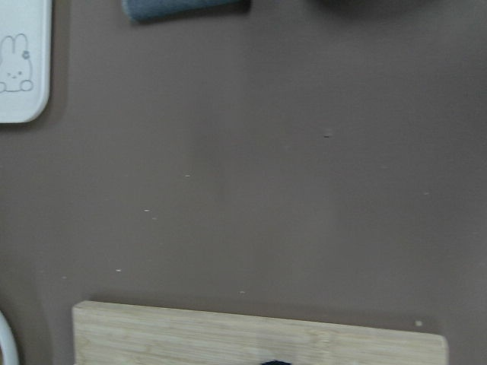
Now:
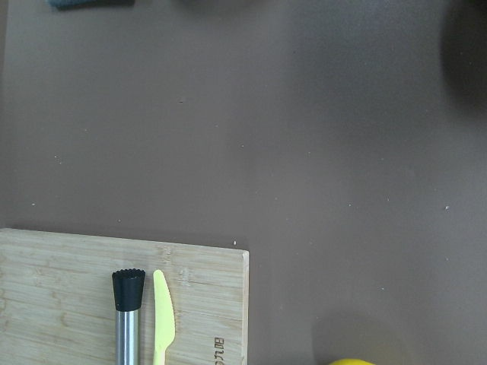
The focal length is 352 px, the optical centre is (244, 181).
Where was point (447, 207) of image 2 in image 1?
out of view
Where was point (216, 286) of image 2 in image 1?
out of view
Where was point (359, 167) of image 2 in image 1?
out of view
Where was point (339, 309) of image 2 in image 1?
out of view
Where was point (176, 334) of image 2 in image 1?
out of view
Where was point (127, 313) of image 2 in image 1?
out of view
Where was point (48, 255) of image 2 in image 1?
[148, 338]
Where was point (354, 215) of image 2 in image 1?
out of view
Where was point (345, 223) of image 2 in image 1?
out of view
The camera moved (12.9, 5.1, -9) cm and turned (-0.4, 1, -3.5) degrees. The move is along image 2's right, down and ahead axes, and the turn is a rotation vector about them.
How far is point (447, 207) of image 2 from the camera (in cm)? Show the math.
Same point in image 1: out of view, so can't triangulate
Depth by eye: about 29.7 cm
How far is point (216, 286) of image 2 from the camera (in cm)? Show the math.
Same point in image 1: out of view, so can't triangulate
Depth by eye: about 34.7 cm
